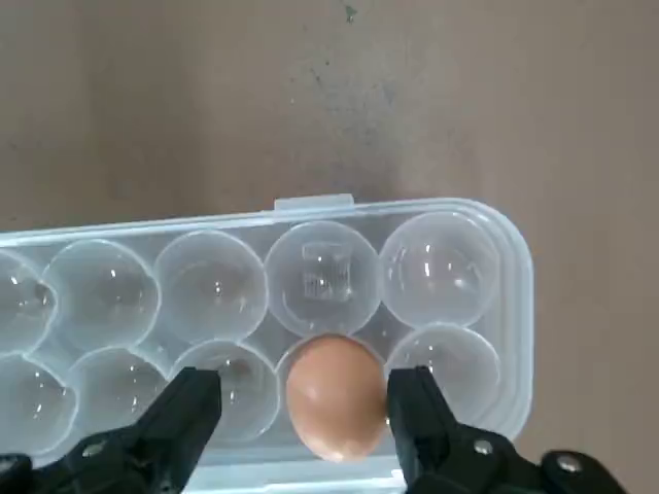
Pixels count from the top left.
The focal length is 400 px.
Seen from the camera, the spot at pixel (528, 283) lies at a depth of 14.9 centimetres.
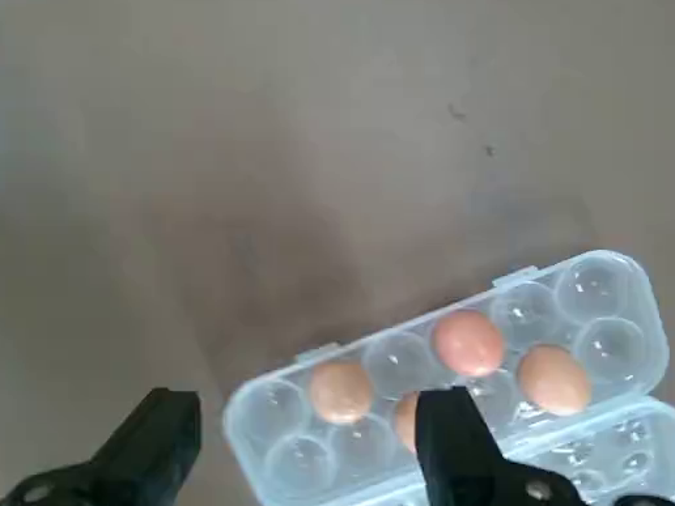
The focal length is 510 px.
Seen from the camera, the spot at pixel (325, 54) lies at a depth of 34.0 centimetres.
